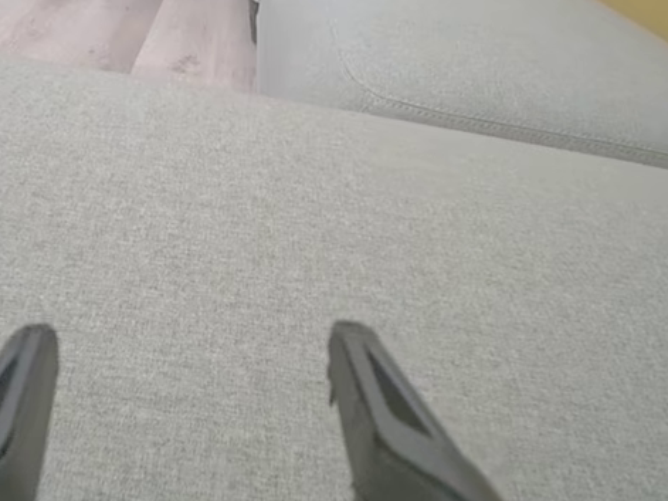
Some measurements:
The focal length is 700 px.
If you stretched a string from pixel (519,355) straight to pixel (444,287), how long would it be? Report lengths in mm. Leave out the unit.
42
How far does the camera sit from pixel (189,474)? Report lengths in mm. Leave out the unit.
195
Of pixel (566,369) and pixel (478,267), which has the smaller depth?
pixel (566,369)
